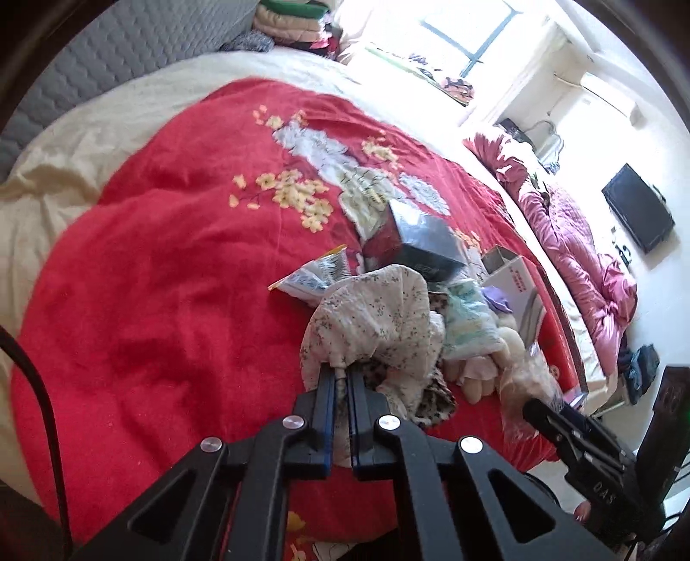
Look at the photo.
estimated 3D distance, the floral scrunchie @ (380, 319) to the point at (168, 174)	10.1 in
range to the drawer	not in frame
